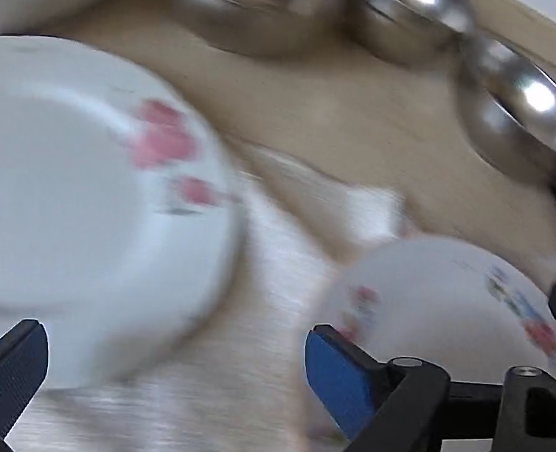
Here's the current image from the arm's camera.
Q: How much distance separates the camera from the surface at 195,360 in centimeters? Tell me briefly.
A: Roughly 19.0 cm.
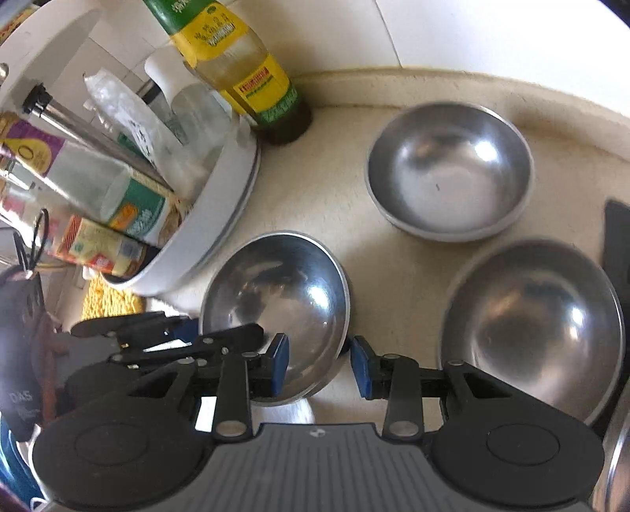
Q: How much distance separates the camera from the surface at 251,147 in centimeters? Tell me briefly.
A: Roughly 29.7 cm.
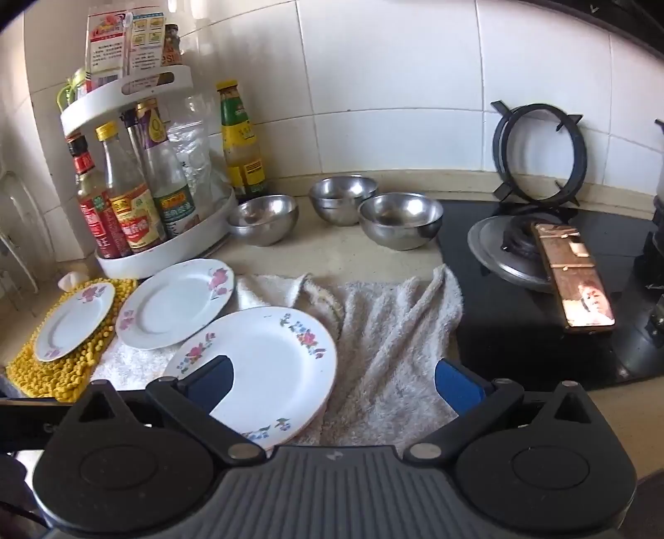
Q: How much distance separates the camera from the surface at 195,124 in centimeters? Tell me briefly.
A: Roughly 42.5 cm.
